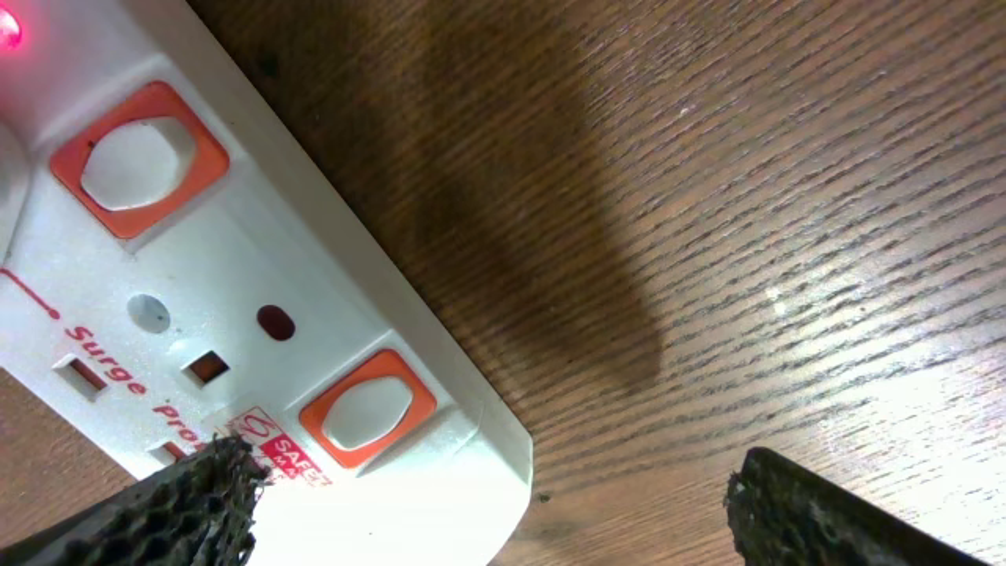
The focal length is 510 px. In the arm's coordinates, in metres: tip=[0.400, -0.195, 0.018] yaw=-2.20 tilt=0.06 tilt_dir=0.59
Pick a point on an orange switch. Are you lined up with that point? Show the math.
Orange switch: pixel (365, 412)
Spot straight below the gripper: (500, 440)
Gap right in the image ≈ -0.024 m
Gap up in the image ≈ 0.011 m
Image right, in the arm's axes = (cos(yaw), sin(yaw)) = (cos(-2.20), sin(-2.20)) = (-0.589, -0.808)
Image up, in the arm's axes = (-sin(yaw), cos(yaw)) = (0.808, -0.589)
Move = gap right * image right + gap up * image up = -0.024 * (-0.589, -0.808) + 0.011 * (0.808, -0.589) = (0.023, 0.013) m
Target = tip + move = (0.400, -0.195) + (0.023, 0.013) = (0.423, -0.182) m
Length of the move = sqrt(0.023^2 + 0.013^2) = 0.026 m
Lined up (within 0.02 m)? 0.026 >= 0.02, so no
